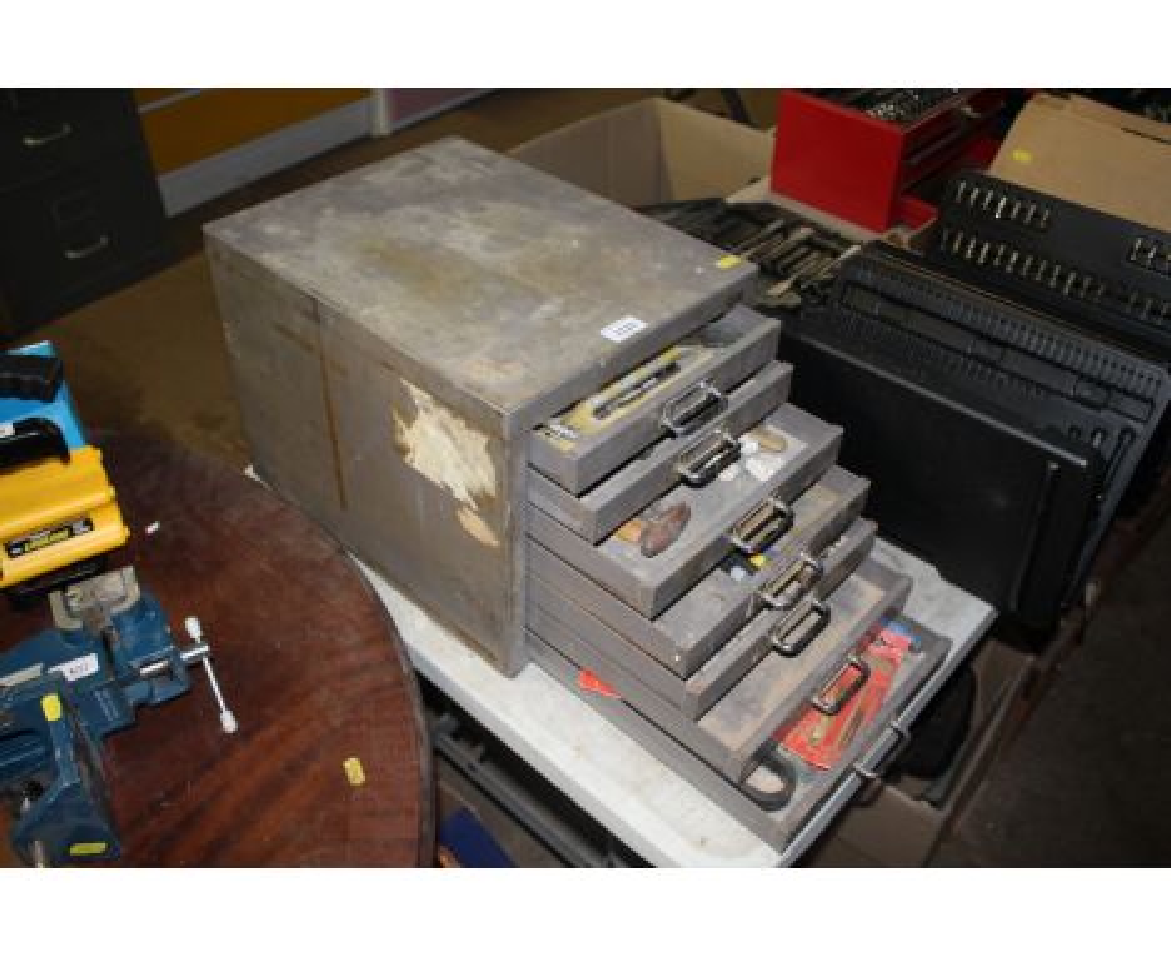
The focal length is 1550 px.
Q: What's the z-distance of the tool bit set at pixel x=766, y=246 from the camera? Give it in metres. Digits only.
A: 1.823
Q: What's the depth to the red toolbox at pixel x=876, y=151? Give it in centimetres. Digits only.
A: 189.9
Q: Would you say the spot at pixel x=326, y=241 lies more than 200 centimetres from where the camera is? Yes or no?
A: No
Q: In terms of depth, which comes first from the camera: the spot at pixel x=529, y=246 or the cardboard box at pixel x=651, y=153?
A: spot at pixel x=529, y=246
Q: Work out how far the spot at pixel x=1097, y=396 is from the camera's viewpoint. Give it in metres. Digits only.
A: 1.415
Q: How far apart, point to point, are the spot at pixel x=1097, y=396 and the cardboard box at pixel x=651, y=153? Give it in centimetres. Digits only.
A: 106.7
